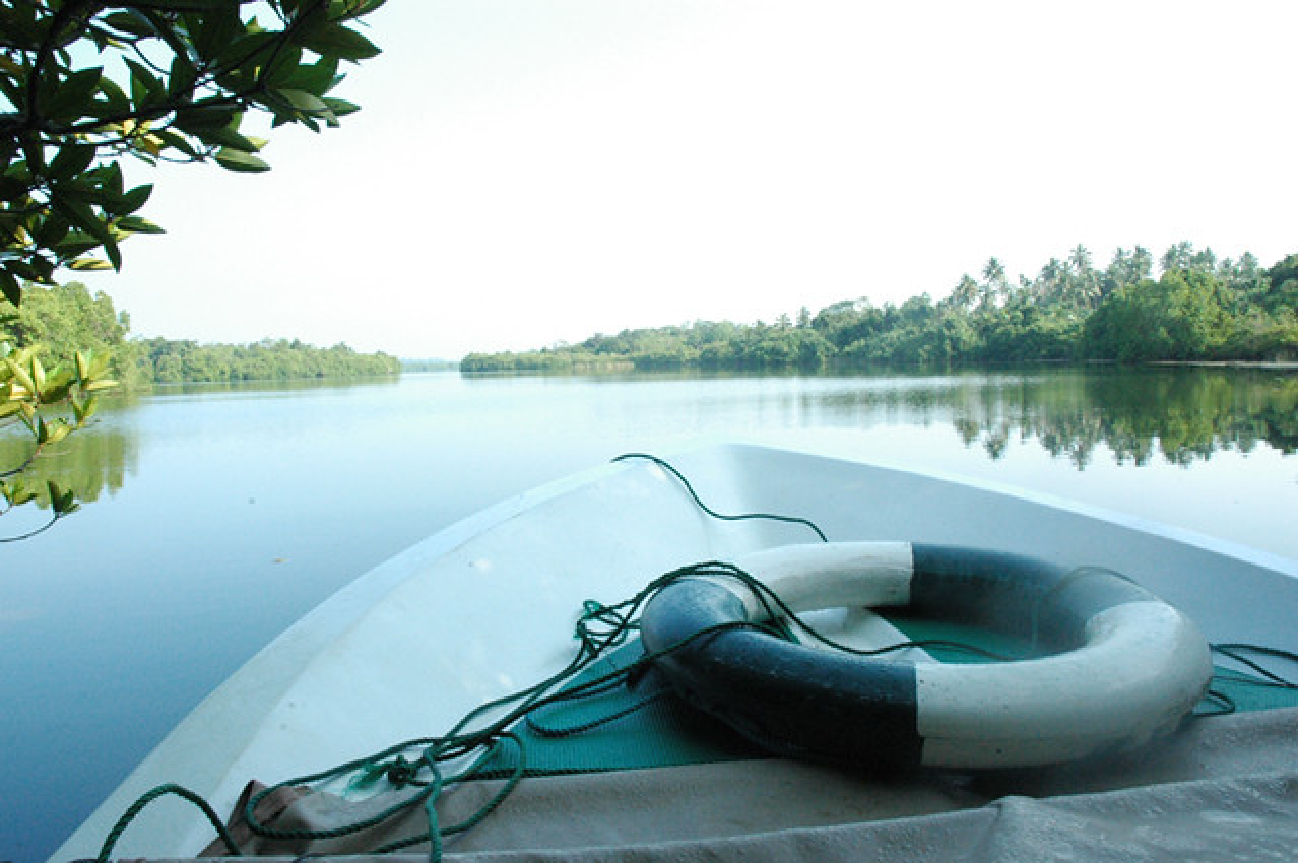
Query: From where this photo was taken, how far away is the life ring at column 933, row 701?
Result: Around 1.071 m.
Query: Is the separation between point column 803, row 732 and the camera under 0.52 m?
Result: No.
